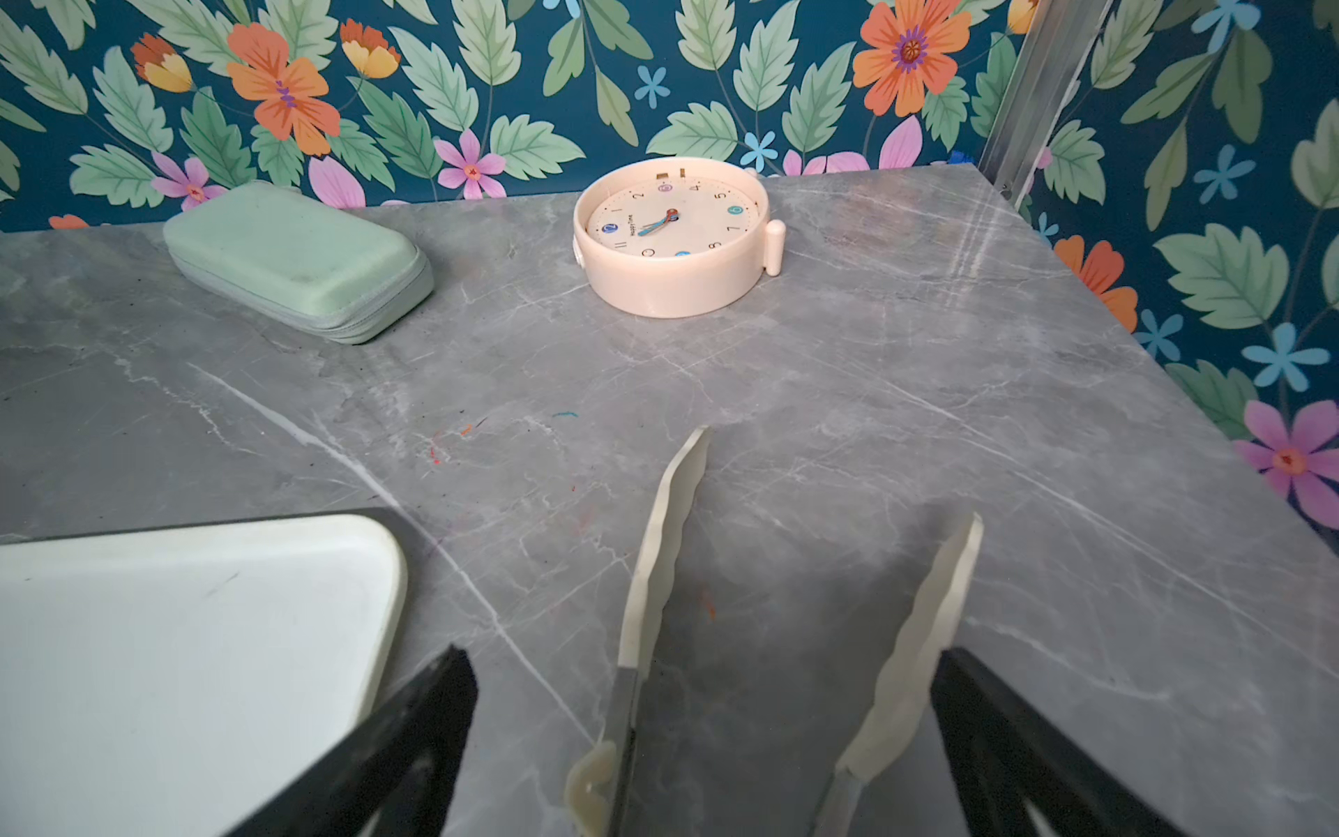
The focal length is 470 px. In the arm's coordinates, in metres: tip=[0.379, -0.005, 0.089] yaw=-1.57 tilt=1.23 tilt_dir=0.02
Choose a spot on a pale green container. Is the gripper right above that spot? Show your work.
Pale green container: pixel (328, 271)
Going straight down, the gripper lands at: (710, 752)
Offset right in the image: about -0.204 m
Offset up in the image: about 0.202 m
Image right, in the arm's axes = (cos(yaw), sin(yaw)) = (cos(-1.57), sin(-1.57)) = (0.001, -1.000)
Image up, in the arm's axes = (-sin(yaw), cos(yaw)) = (1.000, 0.001)
Move = offset right * image right + offset up * image up = -0.204 * (0.001, -1.000) + 0.202 * (1.000, 0.001) = (0.202, 0.204) m
Goal = tip + move = (0.379, -0.005) + (0.202, 0.204) = (0.581, 0.199) m
Distance to move = sqrt(0.202^2 + 0.204^2) = 0.287 m
Lined up (within 0.02 m)? 0.287 >= 0.02, so no
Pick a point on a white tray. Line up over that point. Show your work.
White tray: pixel (192, 649)
Going straight down, the gripper lands at: (710, 752)
Offset right in the image: about -0.191 m
Offset up in the image: about 0.032 m
Image right, in the arm's axes = (cos(yaw), sin(yaw)) = (cos(-1.57), sin(-1.57)) = (0.001, -1.000)
Image up, in the arm's axes = (-sin(yaw), cos(yaw)) = (1.000, 0.001)
Move = offset right * image right + offset up * image up = -0.191 * (0.001, -1.000) + 0.032 * (1.000, 0.001) = (0.032, 0.191) m
Goal = tip + move = (0.379, -0.005) + (0.032, 0.191) = (0.411, 0.186) m
Distance to move = sqrt(0.032^2 + 0.191^2) = 0.194 m
Lined up before the move (within 0.02 m)? 0.194 >= 0.02, so no
